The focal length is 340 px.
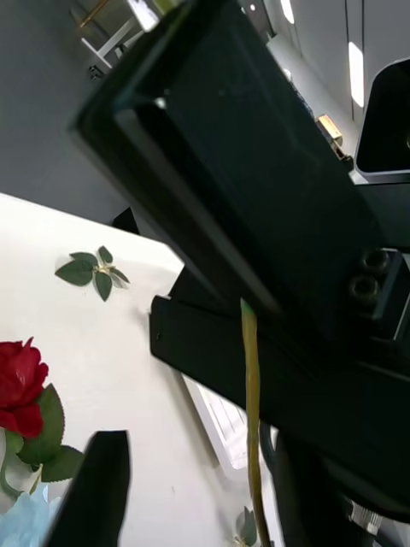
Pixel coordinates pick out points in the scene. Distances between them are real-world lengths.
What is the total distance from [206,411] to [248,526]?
0.190 m

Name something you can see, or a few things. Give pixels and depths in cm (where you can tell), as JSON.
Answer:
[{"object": "white table", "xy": [111, 359], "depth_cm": 50.3}, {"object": "thin yellow-green stem", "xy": [249, 410]}, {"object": "red flower", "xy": [19, 386], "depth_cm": 29.5}, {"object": "loose green leaf sprig", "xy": [92, 269], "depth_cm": 57.3}]

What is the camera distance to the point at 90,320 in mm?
510

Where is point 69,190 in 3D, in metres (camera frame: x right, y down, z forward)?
(-0.882, -0.554, 2.206)

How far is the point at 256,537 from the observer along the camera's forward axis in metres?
0.541

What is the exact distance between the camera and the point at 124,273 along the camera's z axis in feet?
2.171

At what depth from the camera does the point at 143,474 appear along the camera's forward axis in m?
0.434

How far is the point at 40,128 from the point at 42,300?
2329 millimetres

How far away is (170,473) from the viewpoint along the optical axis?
475 millimetres

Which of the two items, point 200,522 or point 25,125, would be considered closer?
point 200,522

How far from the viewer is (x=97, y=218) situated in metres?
2.306

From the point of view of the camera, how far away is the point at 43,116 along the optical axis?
242.8 centimetres

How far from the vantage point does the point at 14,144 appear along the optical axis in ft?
6.452

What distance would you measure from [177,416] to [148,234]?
1.845 m

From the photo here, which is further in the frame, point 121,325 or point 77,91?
point 77,91

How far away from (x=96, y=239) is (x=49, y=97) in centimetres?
267.6

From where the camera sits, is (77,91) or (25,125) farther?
(77,91)

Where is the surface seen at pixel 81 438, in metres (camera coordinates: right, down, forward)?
(-0.142, 0.192, 0.389)
